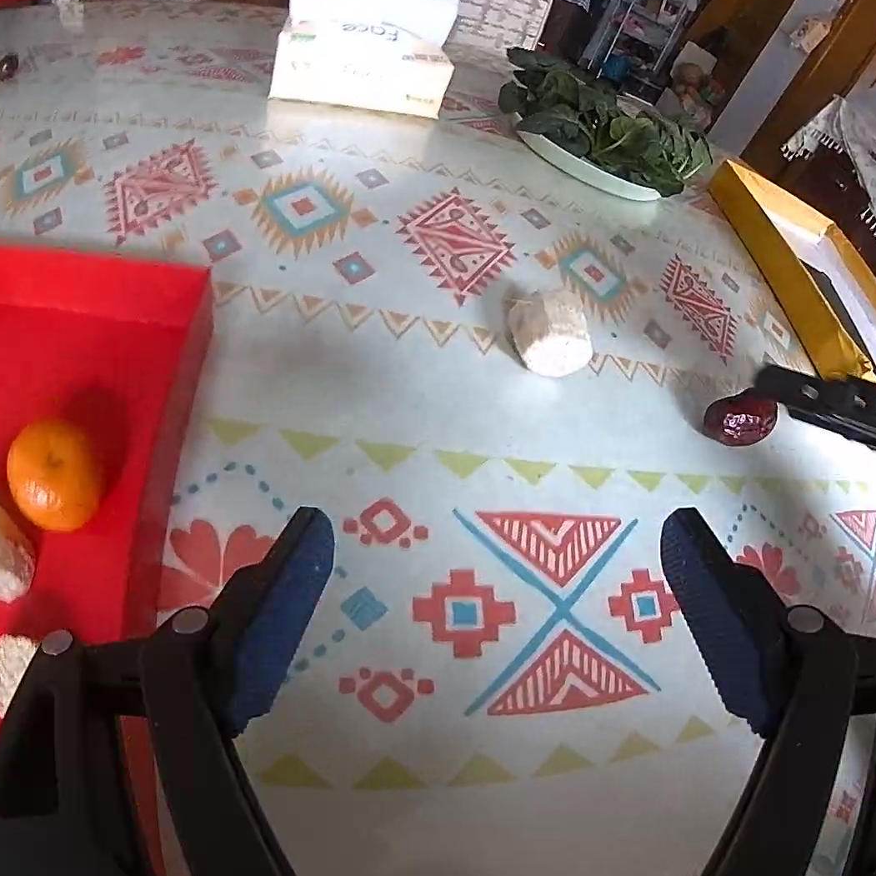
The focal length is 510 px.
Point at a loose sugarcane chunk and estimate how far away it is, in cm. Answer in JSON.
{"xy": [549, 332], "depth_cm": 23.0}
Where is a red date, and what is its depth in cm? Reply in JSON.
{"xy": [740, 418], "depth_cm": 25.3}
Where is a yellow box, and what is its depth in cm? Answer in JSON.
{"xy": [808, 280], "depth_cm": 38.7}
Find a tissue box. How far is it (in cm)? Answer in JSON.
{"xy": [362, 52], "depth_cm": 31.5}
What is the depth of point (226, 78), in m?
0.330
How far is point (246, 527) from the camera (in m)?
0.157
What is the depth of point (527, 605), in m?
0.178
